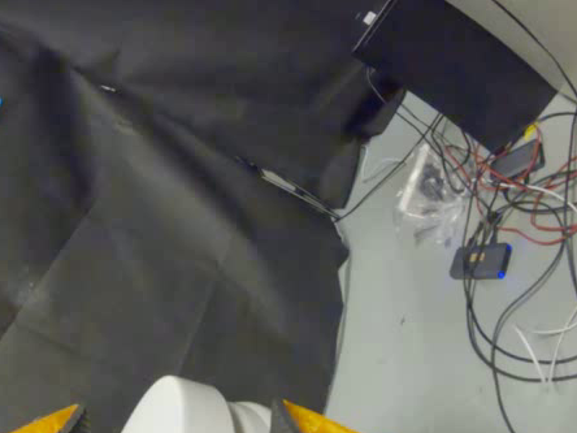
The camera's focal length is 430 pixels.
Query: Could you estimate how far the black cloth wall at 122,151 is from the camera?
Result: 996 mm.
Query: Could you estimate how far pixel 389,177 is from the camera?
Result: 1125 mm.
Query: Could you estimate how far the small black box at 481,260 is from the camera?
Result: 625 mm.
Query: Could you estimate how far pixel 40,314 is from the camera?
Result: 658 mm.
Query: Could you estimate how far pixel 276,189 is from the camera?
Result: 1185 mm.
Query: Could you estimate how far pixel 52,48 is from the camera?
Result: 1059 mm.
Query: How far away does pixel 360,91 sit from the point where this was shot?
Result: 1137 mm.
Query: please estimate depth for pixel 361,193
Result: 1248 mm.
